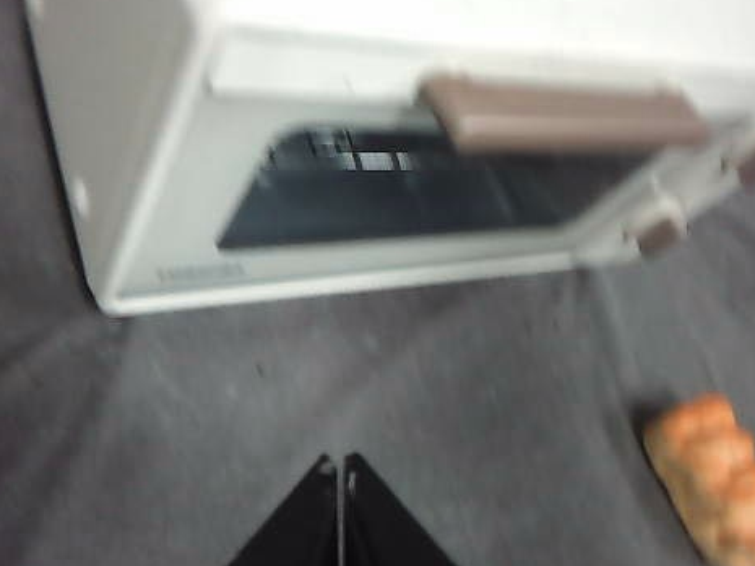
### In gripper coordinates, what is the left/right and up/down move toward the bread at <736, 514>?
21.9 centimetres to the right / 18.6 centimetres down.

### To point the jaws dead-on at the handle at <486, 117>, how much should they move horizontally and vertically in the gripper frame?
4.7 centimetres to the right / 4.2 centimetres up.

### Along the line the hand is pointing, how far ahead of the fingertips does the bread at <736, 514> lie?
24.1 centimetres.

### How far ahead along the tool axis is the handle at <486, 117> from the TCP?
14.9 centimetres.

